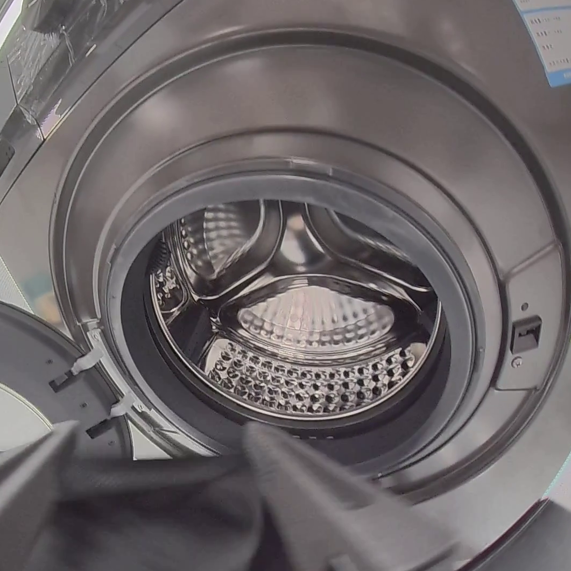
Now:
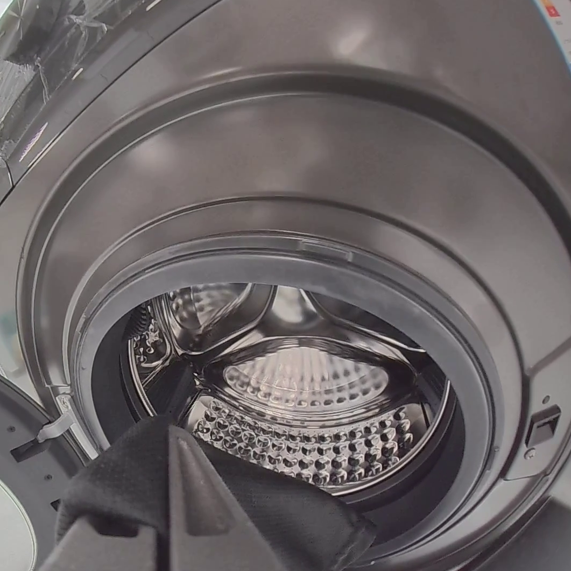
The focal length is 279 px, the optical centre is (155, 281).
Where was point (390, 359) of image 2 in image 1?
[396, 298]
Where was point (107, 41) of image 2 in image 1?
[125, 10]
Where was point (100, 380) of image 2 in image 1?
[128, 312]
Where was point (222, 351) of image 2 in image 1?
[235, 294]
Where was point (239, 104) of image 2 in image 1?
[238, 56]
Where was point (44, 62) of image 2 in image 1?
[69, 30]
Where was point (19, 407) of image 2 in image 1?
[55, 342]
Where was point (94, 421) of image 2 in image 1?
[124, 350]
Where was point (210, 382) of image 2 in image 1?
[225, 326]
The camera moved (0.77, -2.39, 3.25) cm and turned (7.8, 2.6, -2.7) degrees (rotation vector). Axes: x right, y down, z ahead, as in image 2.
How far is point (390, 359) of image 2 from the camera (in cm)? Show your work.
In image 1: (396, 298)
Lens distortion: too large to triangulate
Estimated depth ≈ 34.7 cm
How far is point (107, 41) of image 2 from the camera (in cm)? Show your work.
In image 1: (125, 10)
Lens distortion: too large to triangulate
Estimated depth ≈ 11.4 cm
